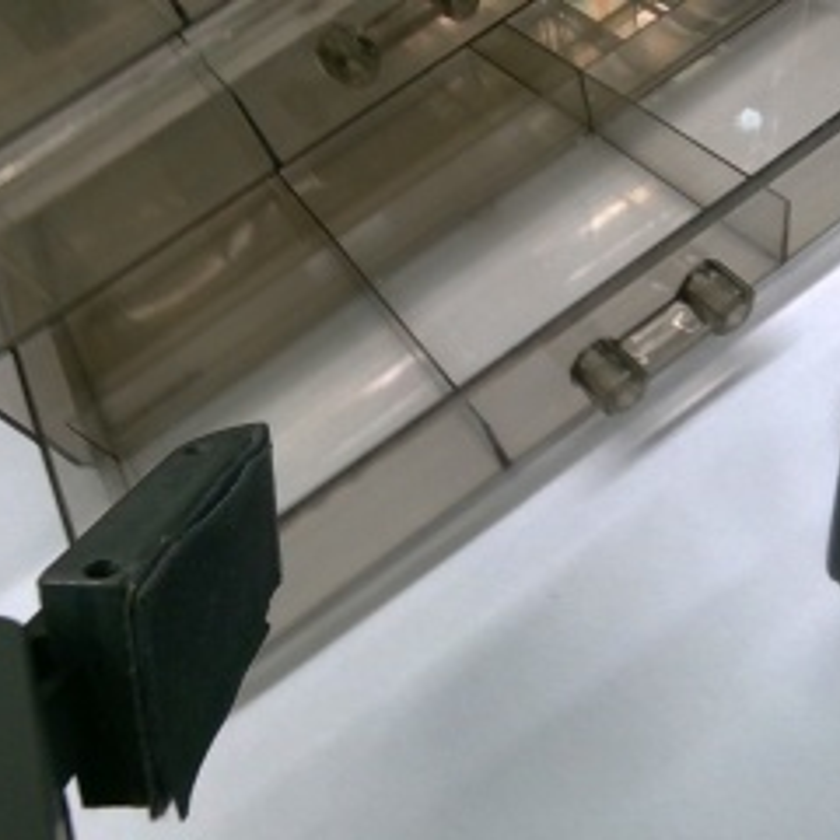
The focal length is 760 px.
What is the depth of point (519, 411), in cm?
14.0
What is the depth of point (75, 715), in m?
0.062
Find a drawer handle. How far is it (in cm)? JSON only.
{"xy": [708, 306], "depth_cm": 13.8}
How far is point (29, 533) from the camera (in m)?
0.186
